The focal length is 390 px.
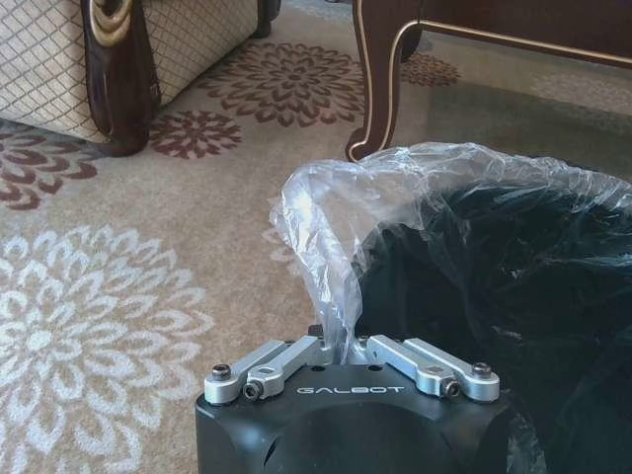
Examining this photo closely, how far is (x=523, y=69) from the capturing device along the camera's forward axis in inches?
58.88

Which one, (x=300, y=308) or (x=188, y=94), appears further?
(x=188, y=94)

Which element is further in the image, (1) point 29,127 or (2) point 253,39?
(2) point 253,39

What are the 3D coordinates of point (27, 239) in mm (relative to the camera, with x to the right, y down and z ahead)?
(-504, -5, 669)

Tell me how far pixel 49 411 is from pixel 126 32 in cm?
64.5

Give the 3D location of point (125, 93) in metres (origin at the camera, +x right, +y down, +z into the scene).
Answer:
(-0.383, -0.298, 0.771)

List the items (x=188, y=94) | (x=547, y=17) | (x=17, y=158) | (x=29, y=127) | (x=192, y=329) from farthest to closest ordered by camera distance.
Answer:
1. (x=188, y=94)
2. (x=29, y=127)
3. (x=17, y=158)
4. (x=547, y=17)
5. (x=192, y=329)

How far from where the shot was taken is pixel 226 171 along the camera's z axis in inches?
33.85

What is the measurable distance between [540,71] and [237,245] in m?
1.45

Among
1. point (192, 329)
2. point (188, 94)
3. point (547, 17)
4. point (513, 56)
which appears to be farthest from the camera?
point (513, 56)

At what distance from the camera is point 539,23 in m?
0.64

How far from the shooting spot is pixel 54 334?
0.55 metres

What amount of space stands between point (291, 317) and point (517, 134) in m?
0.90

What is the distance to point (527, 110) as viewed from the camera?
1.24 meters

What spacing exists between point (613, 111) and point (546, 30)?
0.91 meters

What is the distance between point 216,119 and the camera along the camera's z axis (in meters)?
1.01

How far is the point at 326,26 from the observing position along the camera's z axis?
161.6cm

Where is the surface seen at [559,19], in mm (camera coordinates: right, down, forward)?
(396, -366, 632)

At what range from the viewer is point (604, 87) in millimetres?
1454

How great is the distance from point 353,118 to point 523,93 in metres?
0.68

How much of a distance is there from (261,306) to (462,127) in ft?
2.69

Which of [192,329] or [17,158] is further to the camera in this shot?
[17,158]

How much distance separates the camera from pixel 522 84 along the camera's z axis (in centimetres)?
138.8
